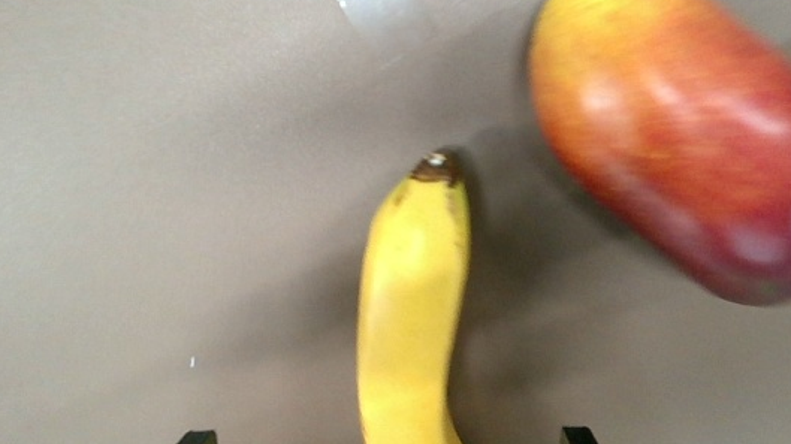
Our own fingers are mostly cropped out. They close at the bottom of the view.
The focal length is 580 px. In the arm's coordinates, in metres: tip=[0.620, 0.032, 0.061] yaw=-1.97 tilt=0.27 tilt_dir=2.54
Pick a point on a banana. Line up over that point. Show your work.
Banana: at (423, 383)
Where the gripper would land: (405, 366)
Gap right in the picture ≈ 0.006 m
Gap up in the picture ≈ -0.008 m
Picture right, in the arm's axes = (cos(yaw), sin(yaw)) = (cos(-1.97), sin(-1.97)) = (-0.389, -0.921)
Picture up, in the arm's axes = (-sin(yaw), cos(yaw)) = (0.921, -0.389)
Move = gap right · picture right + gap up · picture up = 0.006 · (-0.389, -0.921) + (-0.008) · (0.921, -0.389) = (-0.010, -0.002) m
New position = tip + move = (0.620, 0.032) + (-0.010, -0.002) = (0.610, 0.030) m
Length of the move = √((-0.010)² + (-0.002)²) = 0.010 m
Lined up to begin with (within 0.02 m)? 0.010 < 0.02, so yes
